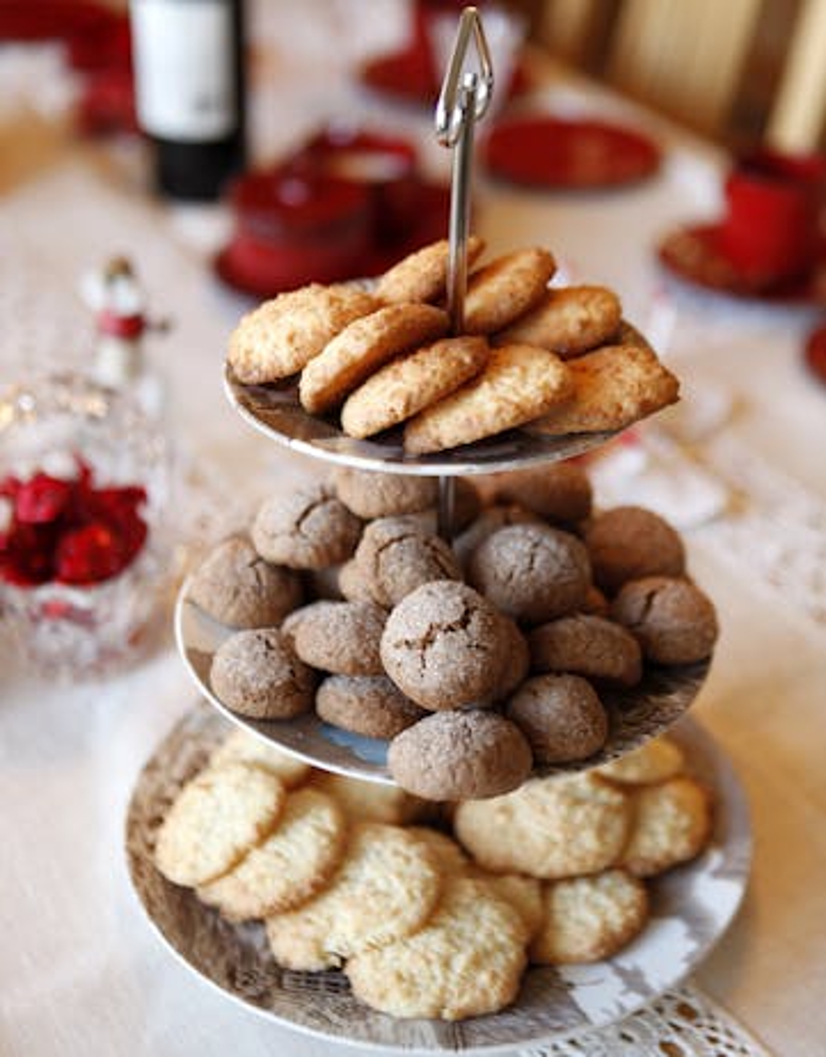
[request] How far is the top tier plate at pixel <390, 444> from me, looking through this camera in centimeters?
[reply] 69.4 centimetres
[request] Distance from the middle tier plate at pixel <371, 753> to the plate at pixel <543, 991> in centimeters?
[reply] 12.7 centimetres
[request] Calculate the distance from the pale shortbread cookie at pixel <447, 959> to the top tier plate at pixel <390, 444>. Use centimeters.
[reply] 21.5 centimetres
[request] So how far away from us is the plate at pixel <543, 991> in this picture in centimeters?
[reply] 76.7 centimetres
